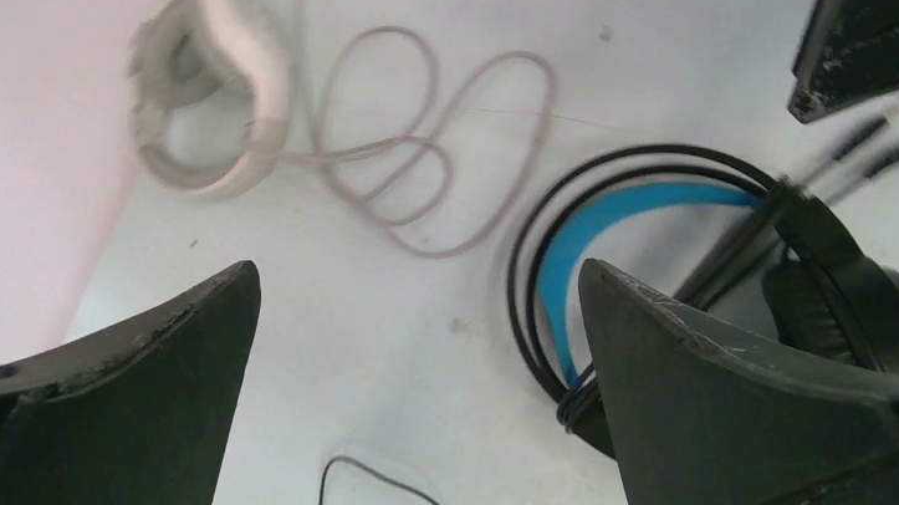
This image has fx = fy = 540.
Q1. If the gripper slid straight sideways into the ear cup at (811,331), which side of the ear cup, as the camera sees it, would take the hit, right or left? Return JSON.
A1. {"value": "left"}

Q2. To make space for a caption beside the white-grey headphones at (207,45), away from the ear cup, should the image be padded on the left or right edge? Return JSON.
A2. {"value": "left"}

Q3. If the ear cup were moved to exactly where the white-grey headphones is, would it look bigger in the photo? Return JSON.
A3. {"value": "no"}

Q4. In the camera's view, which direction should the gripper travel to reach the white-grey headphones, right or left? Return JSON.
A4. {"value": "left"}

